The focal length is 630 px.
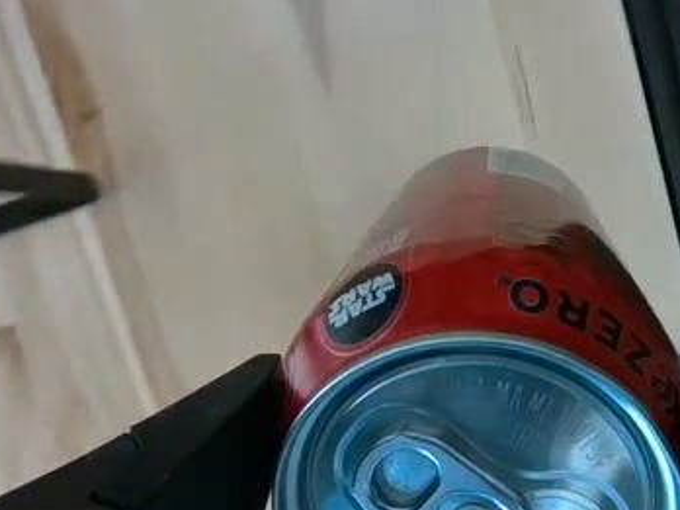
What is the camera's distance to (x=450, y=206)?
0.11 metres

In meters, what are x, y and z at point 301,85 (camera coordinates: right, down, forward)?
(-0.014, -0.067, 0.256)

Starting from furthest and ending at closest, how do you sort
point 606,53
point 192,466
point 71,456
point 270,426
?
point 71,456, point 606,53, point 270,426, point 192,466

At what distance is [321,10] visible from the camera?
253 mm

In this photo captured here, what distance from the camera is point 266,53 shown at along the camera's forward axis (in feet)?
0.84

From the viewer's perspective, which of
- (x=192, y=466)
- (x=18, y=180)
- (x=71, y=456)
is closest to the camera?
(x=192, y=466)

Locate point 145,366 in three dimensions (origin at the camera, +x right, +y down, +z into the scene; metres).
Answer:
(-0.079, 0.046, 0.270)

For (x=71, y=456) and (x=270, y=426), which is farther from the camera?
(x=71, y=456)

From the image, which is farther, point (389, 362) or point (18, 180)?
point (18, 180)

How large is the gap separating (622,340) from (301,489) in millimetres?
47

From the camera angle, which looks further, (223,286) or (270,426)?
(223,286)

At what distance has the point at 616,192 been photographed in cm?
24.9

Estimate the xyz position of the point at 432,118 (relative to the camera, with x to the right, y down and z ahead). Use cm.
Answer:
(3.8, -5.5, 25.3)

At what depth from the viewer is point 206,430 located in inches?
3.06

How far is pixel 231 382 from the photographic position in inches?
3.73

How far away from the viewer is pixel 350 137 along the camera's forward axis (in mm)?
256

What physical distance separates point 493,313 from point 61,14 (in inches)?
9.64

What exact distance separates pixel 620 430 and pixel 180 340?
0.22 m

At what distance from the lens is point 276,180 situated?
26.0 cm

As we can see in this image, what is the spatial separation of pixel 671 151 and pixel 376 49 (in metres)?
0.13

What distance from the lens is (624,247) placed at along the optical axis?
0.824ft

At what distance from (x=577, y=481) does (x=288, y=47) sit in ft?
0.71

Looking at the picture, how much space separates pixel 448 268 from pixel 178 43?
0.687 feet
